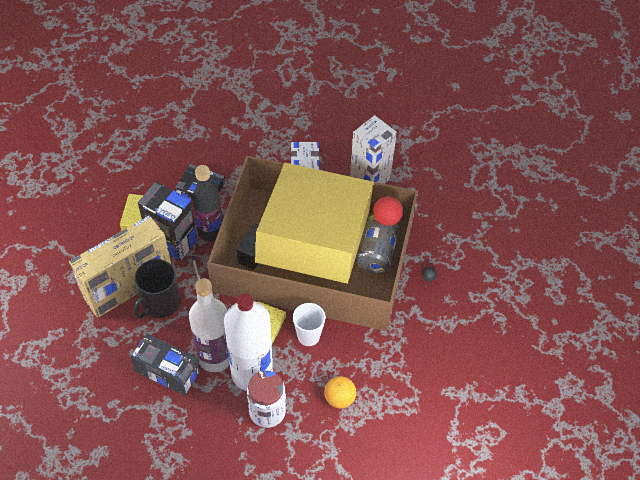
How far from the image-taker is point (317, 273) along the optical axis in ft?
6.569

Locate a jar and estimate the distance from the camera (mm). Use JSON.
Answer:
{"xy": [376, 246], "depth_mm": 2067}

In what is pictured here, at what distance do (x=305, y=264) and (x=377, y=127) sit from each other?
37.1 centimetres

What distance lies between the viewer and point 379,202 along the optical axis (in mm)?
2063

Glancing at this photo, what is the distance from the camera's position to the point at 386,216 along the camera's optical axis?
205.3cm

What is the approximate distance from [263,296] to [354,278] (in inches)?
8.43

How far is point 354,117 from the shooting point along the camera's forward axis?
2.373m

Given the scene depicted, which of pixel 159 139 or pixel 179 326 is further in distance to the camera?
pixel 159 139

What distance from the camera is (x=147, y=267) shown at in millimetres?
2021

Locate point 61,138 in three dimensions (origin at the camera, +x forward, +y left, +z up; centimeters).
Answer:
(231.8, 63.8, 25.1)

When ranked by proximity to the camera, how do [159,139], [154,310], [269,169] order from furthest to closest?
[159,139] → [269,169] → [154,310]

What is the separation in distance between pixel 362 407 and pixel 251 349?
299 mm

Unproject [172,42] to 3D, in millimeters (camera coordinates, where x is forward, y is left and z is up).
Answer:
(2501, 393, 526)

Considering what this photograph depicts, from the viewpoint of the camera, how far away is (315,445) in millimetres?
1903

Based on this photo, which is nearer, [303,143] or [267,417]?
[267,417]

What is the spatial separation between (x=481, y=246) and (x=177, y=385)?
764mm

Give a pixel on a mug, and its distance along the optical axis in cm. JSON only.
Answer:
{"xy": [156, 281], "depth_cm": 208.1}

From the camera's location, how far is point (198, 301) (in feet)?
5.862

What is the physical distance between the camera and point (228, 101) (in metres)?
2.394
